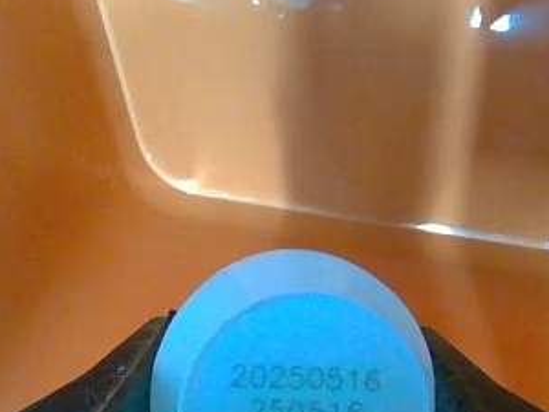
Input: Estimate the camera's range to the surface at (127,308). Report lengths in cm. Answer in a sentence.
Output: The surface at (127,308) sits 20.0 cm from the camera.
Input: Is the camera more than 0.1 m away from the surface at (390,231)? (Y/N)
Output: Y.
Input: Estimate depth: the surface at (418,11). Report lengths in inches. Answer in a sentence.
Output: The distance between the lens and the surface at (418,11) is 6.7 in.
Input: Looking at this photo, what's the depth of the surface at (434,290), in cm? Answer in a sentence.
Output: The depth of the surface at (434,290) is 20.5 cm.
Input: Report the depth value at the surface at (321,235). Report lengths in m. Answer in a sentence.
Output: The surface at (321,235) lies at roughly 0.221 m from the camera.
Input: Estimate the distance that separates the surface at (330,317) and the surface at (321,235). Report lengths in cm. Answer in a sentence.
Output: The straight-line distance between the surface at (330,317) and the surface at (321,235) is 12.3 cm.
